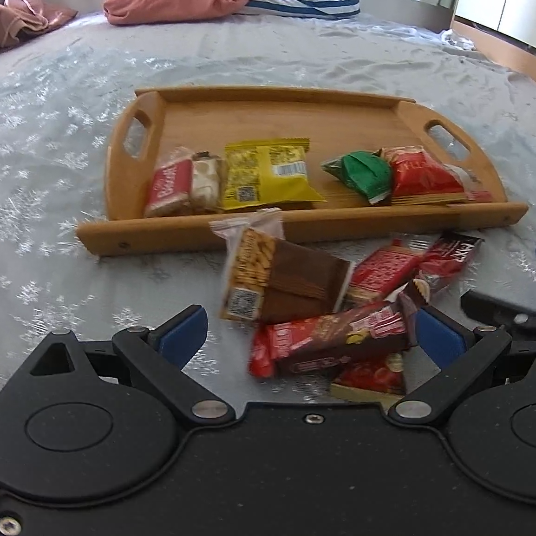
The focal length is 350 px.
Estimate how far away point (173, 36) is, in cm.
70.7
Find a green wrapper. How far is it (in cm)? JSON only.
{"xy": [363, 172], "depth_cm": 27.3}
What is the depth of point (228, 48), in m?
0.649
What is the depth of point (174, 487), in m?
0.039
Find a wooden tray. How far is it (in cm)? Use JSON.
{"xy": [198, 119], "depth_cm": 35.1}
